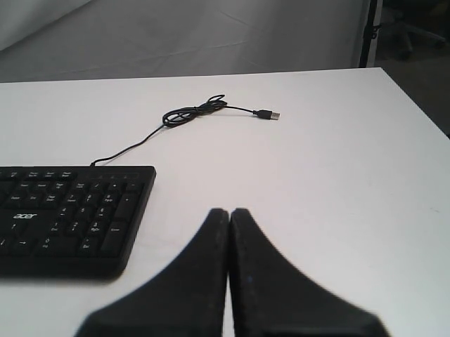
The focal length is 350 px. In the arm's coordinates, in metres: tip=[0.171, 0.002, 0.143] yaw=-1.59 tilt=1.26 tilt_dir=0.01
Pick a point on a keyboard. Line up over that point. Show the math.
Keyboard: pixel (71, 217)
Spot straight below the gripper: below the image
Offset right in the image ≈ -0.146 m
Offset up in the image ≈ 0.139 m
Image right, in the arm's axes = (cos(yaw), sin(yaw)) = (cos(-1.59), sin(-1.59)) = (-0.019, -1.000)
Image up, in the arm's axes = (-sin(yaw), cos(yaw)) = (1.000, -0.019)
Move = offset right · image right + offset up · image up = -0.146 · (-0.019, -1.000) + 0.139 · (1.000, -0.019) = (0.142, 0.143) m
New position = tip + move = (0.171, 0.002) + (0.142, 0.143) = (0.313, 0.145) m
Length of the move = √(0.142² + 0.143²) = 0.202 m
Lined up before moving (within 0.02 m)? 0.202 ≥ 0.02, so no
